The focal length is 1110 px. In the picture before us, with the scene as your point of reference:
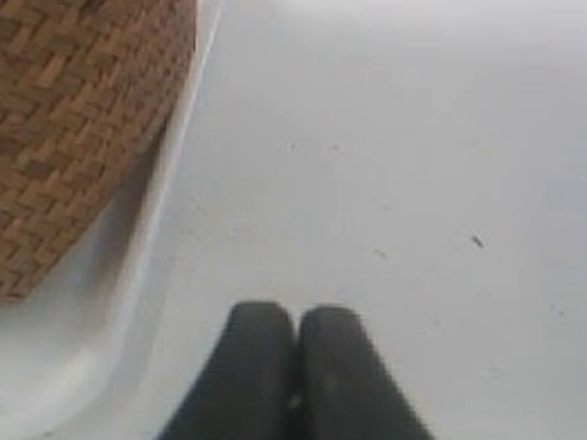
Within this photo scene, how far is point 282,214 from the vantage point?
37.2 centimetres

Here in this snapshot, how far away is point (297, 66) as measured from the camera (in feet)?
1.444

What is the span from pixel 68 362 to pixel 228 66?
0.161m

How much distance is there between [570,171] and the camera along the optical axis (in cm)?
39.9

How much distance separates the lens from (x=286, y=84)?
0.430 metres

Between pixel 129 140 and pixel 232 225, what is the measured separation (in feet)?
0.171

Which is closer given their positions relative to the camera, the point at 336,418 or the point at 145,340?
the point at 336,418

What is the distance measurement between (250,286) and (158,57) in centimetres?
7.6

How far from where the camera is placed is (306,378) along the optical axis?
100mm

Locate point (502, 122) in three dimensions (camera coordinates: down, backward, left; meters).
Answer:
(-0.037, -0.419, -0.079)

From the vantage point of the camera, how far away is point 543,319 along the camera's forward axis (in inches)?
13.49

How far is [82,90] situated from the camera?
29.2 cm

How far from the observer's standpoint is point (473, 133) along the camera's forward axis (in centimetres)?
41.3

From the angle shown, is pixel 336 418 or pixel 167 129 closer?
pixel 336 418

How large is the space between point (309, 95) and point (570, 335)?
5.60 inches

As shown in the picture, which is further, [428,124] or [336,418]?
[428,124]

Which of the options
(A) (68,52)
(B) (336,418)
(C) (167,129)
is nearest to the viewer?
(B) (336,418)

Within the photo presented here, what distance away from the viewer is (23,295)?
31.8 cm

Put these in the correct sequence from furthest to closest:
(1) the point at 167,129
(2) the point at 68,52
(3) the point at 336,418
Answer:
(1) the point at 167,129 → (2) the point at 68,52 → (3) the point at 336,418

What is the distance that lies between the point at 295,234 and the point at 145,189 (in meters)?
0.052

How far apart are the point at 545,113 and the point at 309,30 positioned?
0.105 m

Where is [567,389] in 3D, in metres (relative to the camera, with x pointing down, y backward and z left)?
(0.047, -0.323, -0.078)

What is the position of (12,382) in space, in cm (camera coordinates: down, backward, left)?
(4.4, -31.0, 7.7)
